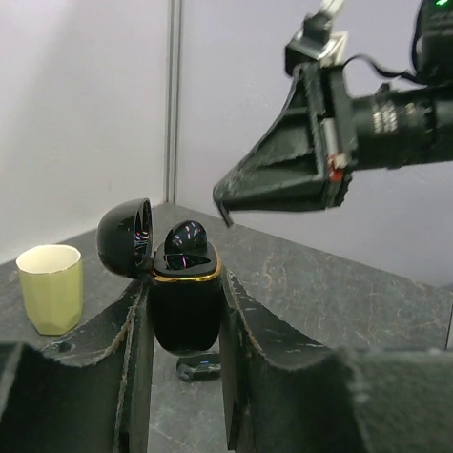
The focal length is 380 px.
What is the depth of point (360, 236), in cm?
80.8
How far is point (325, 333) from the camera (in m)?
0.570
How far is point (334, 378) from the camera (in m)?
0.036
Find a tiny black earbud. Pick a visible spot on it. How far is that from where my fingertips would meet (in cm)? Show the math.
Where the fingertips would meet: pixel (189, 277), depth ~ 14.9 cm
Tiny black earbud: pixel (186, 237), depth ~ 12.9 cm
Forward = object depth - fingertip depth = 12.9 - 14.9 = -2.0 cm
Right of the fingertips ~ -0.1 cm
Down from the fingertips ~ -1.6 cm
Distance = sqrt(forward**2 + right**2 + down**2) = sqrt((-2.0)**2 + (-0.1)**2 + (-1.6)**2) = 2.6 cm
